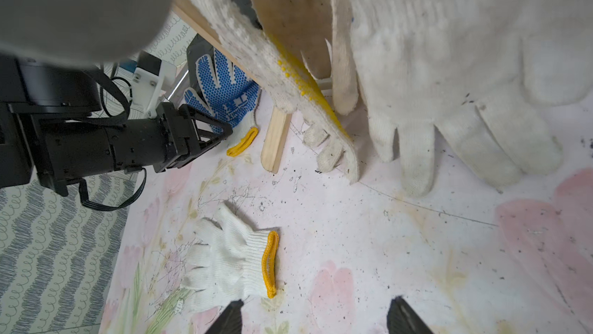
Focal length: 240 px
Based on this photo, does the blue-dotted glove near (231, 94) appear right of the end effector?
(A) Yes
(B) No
(B) No
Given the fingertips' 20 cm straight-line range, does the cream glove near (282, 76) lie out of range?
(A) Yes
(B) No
(B) No
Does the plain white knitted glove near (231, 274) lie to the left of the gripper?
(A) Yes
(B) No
(A) Yes
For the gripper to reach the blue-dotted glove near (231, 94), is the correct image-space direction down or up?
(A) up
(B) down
(A) up
